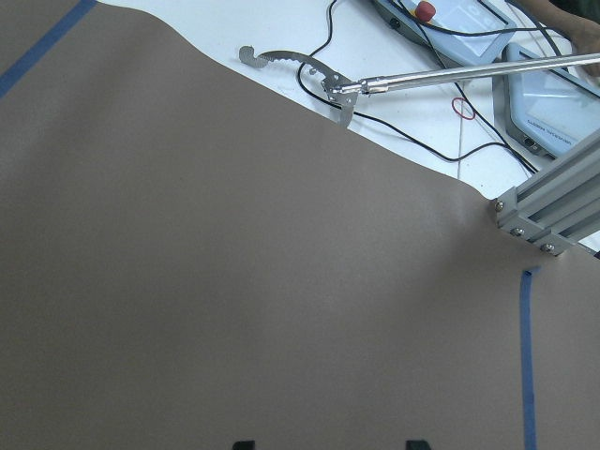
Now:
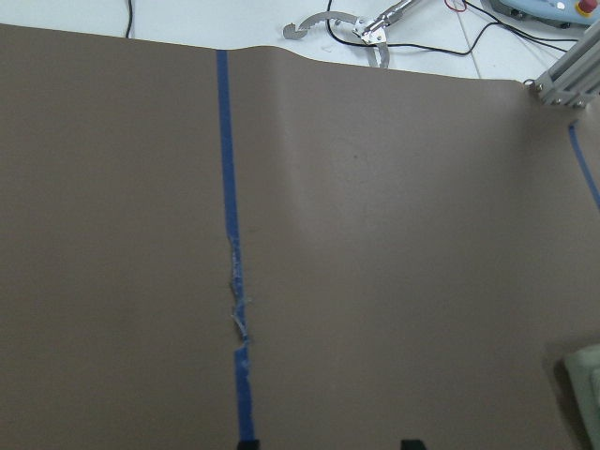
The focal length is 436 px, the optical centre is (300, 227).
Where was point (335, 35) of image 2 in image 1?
[302, 82]
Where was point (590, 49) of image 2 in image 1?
[571, 167]
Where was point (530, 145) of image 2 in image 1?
[457, 271]
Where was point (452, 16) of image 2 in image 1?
[453, 119]
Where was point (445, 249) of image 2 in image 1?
[240, 360]
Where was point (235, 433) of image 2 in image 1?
out of view
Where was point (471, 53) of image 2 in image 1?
[458, 162]
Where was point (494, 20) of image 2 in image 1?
[502, 141]
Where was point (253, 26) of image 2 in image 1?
[210, 36]
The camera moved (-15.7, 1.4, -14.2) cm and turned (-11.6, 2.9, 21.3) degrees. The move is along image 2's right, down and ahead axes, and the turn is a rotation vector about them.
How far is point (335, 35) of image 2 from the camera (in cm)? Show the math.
In image 1: (302, 82)
Lens distortion: small
Corrected for the turn = (302, 82) rotated by (11.6, -2.9, -21.3) degrees = (204, -9)
Shift in x = 204 − 335 = -131 px
Pixels from centre = 204 − 300 = -96 px
Depth = (focal length × move right − pixels from centre × move ahead) ÷ shift = (436 × (-15.7) − (-96) × (-14.2)) ÷ (-131) = (-6845.2 − 1363.2) ÷ (-131) = -8208.4 ÷ (-131) = 62.7 cm
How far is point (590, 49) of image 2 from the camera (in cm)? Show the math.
In image 1: (571, 167)
Lens distortion: small
Corrected for the turn = (571, 167) rotated by (11.6, -2.9, -21.3) degrees = (502, -19)
Shift in x = 502 − 590 = -88 px
Pixels from centre = 502 − 300 = 202 px
Depth = (focal length × move right − pixels from centre × move ahead) ÷ shift = (436 × (-15.7) − 202 × (-14.2)) ÷ (-88) = (-6845.2 − (-2868.4)) ÷ (-88) = -3976.8 ÷ (-88) = 45.2 cm
